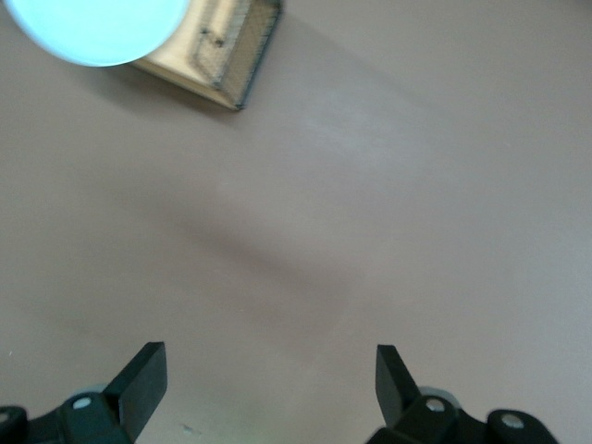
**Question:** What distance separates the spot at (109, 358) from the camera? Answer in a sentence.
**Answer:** The spot at (109, 358) has a depth from the camera of 0.599 meters.

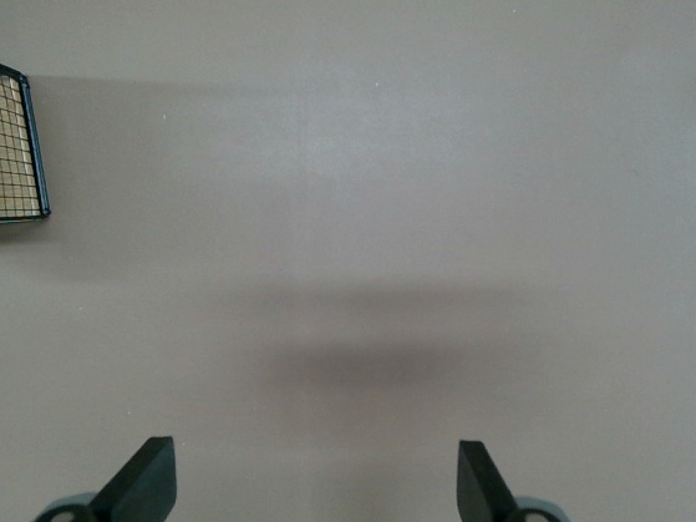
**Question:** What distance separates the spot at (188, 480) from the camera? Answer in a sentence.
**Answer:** The spot at (188, 480) has a depth from the camera of 0.594 meters.

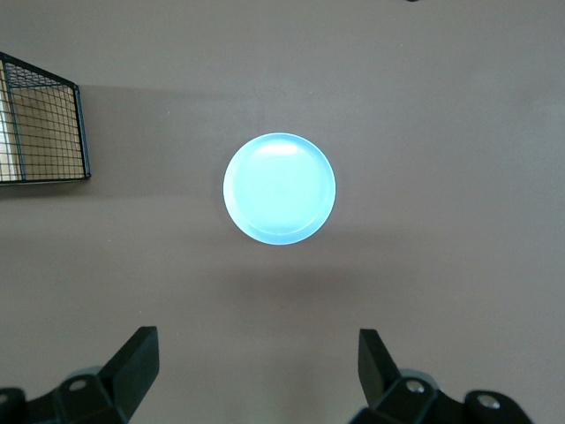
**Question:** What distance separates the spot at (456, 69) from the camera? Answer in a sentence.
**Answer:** The spot at (456, 69) has a depth from the camera of 0.547 meters.

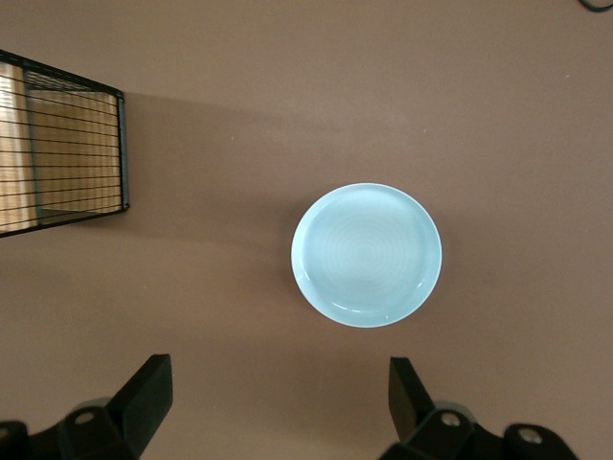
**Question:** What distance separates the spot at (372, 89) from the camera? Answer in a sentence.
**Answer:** The spot at (372, 89) has a depth from the camera of 0.436 meters.

